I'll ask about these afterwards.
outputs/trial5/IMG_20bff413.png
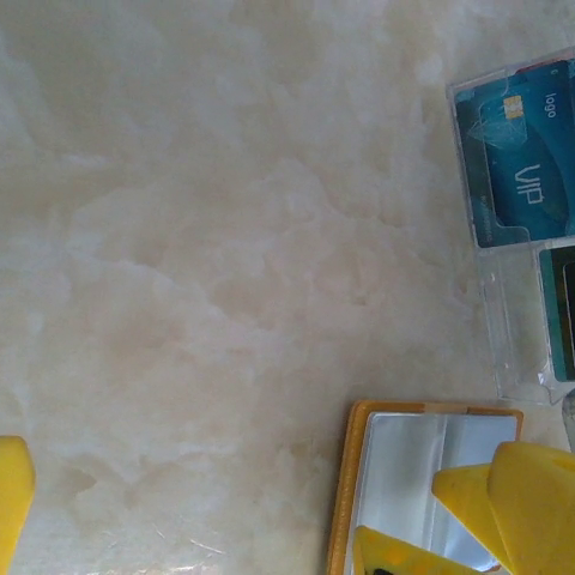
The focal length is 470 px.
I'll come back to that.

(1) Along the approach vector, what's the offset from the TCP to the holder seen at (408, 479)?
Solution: Something like 11 cm.
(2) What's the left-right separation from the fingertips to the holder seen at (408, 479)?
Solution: Estimate: 8 cm right.
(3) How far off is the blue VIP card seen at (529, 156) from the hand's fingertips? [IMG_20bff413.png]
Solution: 24 cm from the fingertips.
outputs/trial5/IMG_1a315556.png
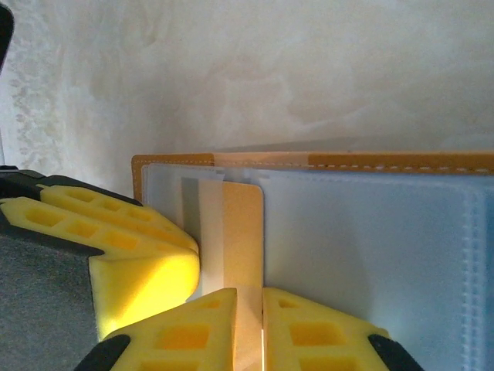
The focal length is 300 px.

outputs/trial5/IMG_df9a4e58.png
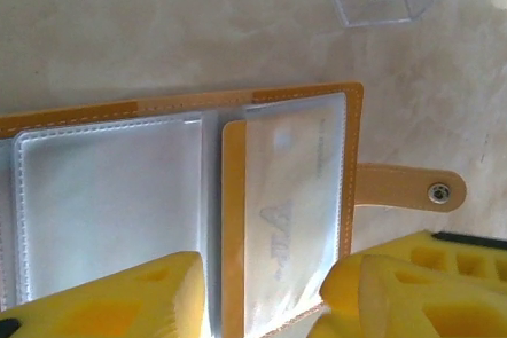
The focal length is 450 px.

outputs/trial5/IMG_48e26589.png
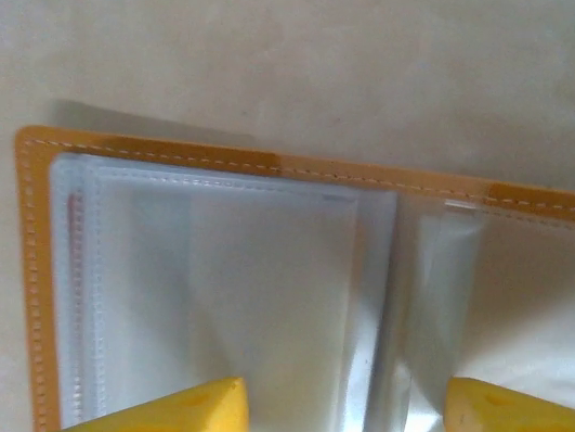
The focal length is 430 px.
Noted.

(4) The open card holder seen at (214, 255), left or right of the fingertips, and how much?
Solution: 3 cm left or so.
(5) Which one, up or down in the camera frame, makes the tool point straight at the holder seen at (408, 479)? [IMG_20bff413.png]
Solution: The answer is down.
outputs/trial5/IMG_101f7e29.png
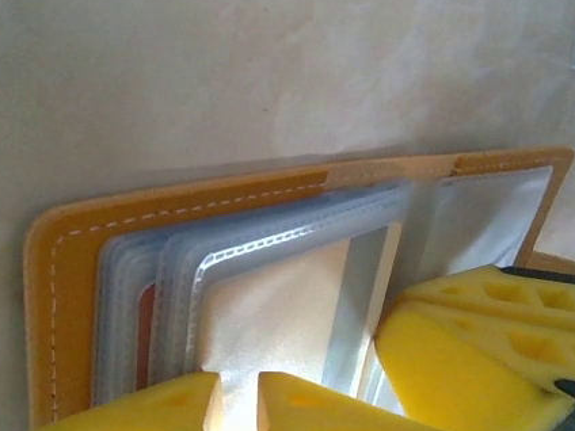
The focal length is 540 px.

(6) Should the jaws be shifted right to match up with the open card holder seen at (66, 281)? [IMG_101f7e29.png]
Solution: No
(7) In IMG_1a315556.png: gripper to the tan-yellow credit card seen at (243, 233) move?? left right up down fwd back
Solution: To get to the tan-yellow credit card seen at (243, 233): 0 cm left, 2 cm up and 1 cm forward.
